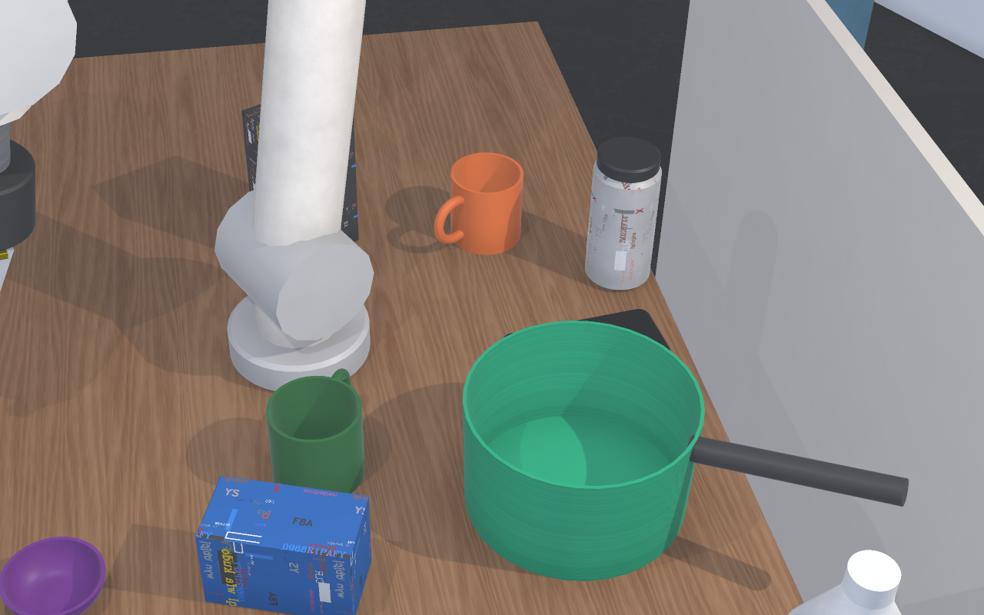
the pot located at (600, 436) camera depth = 1.34 meters
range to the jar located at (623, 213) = 1.43 meters
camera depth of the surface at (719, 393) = 2.03 meters
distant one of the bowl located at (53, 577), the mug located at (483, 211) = the mug
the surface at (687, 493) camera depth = 1.23 meters
